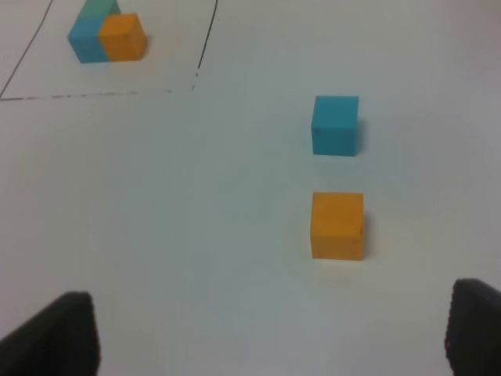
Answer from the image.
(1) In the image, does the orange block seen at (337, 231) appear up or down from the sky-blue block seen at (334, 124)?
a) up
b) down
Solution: b) down
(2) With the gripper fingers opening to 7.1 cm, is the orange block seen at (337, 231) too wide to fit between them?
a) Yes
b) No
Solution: b) No
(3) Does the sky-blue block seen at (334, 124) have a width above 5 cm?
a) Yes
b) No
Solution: b) No
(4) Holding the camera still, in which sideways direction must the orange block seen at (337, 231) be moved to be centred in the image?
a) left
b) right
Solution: a) left
